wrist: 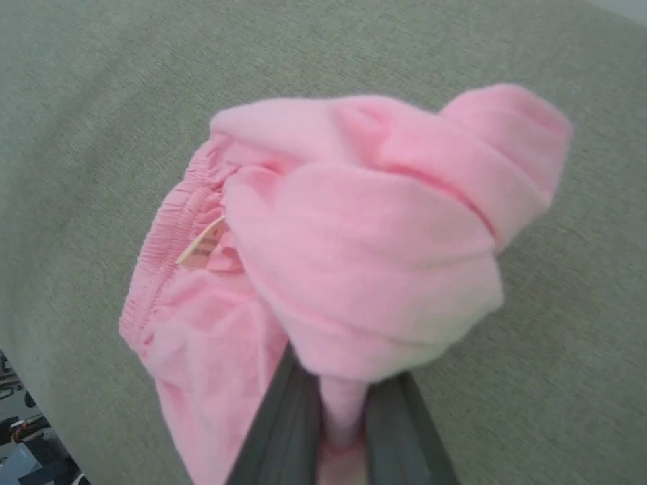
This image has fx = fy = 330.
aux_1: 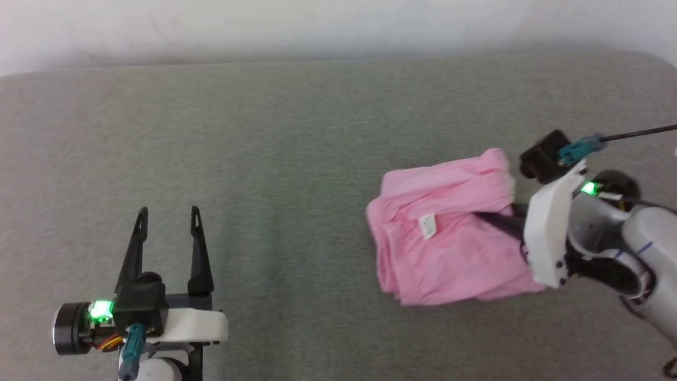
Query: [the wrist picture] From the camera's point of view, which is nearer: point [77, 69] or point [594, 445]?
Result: Point [594, 445]
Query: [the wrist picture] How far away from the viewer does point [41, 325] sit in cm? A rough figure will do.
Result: 25 centimetres
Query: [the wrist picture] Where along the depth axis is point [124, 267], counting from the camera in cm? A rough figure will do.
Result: 23 centimetres
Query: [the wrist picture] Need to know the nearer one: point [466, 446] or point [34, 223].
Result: Point [466, 446]
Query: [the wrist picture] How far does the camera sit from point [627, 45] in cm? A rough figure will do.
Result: 21 centimetres
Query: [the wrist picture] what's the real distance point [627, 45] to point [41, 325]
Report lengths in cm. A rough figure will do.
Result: 46 centimetres
